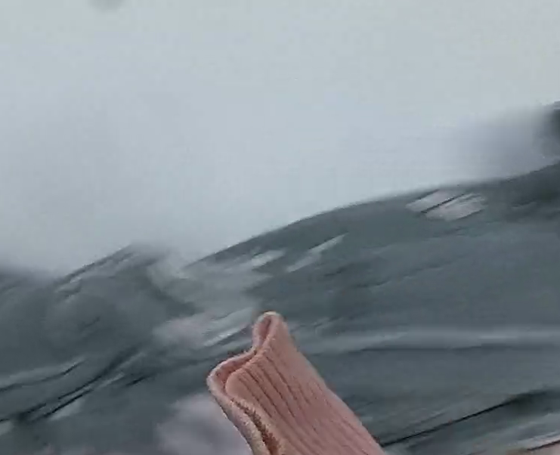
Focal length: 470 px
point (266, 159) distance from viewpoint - 71.7 cm
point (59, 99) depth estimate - 71.5 cm
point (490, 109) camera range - 69.1 cm
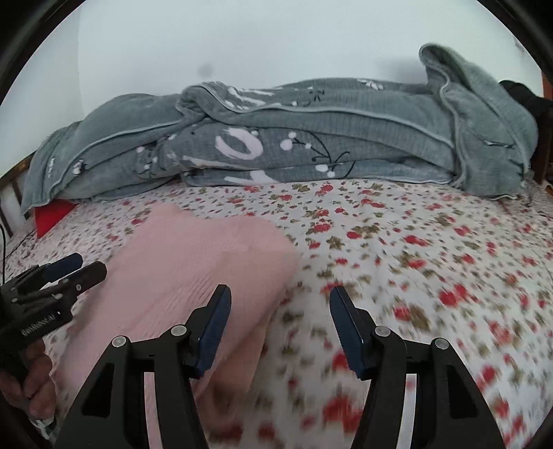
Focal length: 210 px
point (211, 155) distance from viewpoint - 38.6 cm
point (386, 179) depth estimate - 36.4 cm
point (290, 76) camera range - 55.2 cm
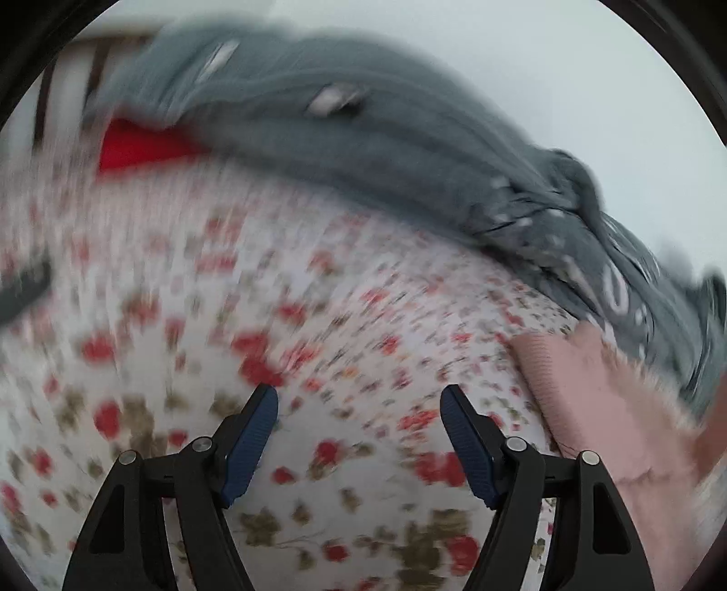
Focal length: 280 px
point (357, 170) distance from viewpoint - 34.3 cm
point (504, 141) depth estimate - 31.3 cm
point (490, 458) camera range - 6.7 cm
